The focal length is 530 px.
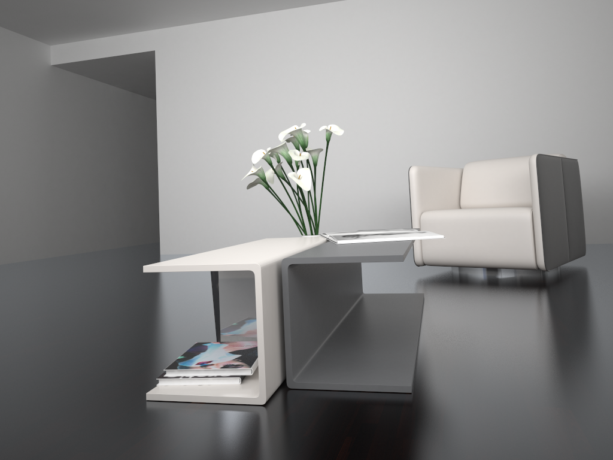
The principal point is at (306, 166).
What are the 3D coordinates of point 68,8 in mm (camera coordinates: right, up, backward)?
(-2349, 1559, -5203)

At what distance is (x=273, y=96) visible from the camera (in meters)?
5.48

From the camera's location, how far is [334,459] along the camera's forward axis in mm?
915

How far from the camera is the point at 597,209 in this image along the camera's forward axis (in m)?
4.59

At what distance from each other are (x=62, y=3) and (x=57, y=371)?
14.6 feet

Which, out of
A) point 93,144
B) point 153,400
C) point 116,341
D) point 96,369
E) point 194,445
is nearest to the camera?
point 194,445

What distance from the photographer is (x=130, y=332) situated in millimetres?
1989

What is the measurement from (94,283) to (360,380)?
2.72 m

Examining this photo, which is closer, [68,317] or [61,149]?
[68,317]

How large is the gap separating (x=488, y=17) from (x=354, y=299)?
365 centimetres

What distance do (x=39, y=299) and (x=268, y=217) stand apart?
2.72 meters

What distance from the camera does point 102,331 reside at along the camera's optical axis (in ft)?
6.63

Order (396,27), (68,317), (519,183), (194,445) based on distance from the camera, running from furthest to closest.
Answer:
(396,27), (519,183), (68,317), (194,445)

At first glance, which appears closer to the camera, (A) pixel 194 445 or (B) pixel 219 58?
(A) pixel 194 445

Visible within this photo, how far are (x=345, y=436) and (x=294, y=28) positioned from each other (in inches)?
191

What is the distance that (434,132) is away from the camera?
5004mm

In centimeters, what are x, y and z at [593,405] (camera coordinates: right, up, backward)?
(60, -49, -109)

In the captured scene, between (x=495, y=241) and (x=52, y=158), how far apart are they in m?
5.25

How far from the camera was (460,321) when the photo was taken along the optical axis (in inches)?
74.7

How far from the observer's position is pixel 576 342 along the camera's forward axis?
61.6 inches

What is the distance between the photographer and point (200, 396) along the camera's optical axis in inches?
47.8

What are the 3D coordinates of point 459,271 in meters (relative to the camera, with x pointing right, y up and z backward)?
(0.92, -0.63, -3.17)

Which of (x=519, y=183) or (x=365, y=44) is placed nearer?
(x=519, y=183)
